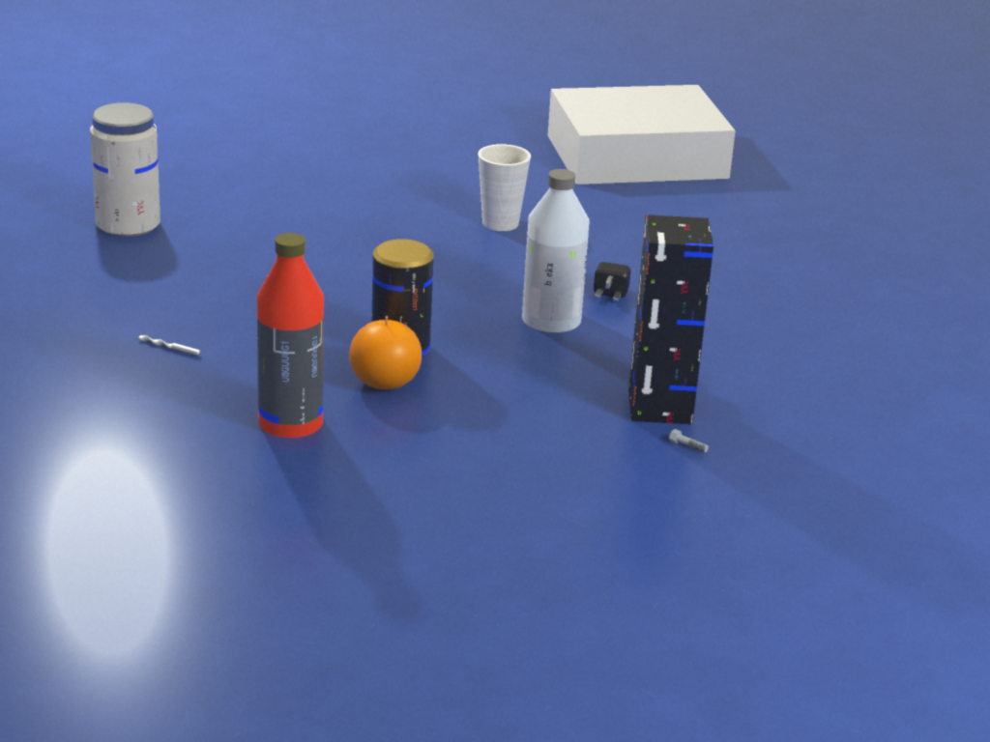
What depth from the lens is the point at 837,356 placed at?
2163mm

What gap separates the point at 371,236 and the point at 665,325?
54.8cm

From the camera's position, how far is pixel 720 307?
7.398 feet

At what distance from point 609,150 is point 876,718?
43.64 inches

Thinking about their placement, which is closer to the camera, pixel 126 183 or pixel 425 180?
pixel 126 183

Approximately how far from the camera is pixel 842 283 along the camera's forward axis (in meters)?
2.328

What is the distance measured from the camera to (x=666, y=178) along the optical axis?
2.570 m

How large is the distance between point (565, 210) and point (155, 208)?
1.787ft

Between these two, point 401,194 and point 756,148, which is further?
point 756,148

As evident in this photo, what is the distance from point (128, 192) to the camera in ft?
7.567

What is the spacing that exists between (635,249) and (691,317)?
0.441 metres

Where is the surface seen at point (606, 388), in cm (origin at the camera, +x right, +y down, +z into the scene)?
(12.2, 1.9, 207.3)

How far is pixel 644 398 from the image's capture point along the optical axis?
2.000 metres

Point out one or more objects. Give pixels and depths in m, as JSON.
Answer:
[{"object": "cup", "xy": [502, 185], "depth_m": 2.371}]

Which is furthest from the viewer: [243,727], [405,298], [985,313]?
[985,313]

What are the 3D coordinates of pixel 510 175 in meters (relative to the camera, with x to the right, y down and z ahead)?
(0.020, -0.243, 2.364)

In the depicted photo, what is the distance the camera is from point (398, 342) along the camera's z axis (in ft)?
6.590

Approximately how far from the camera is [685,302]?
1944 mm
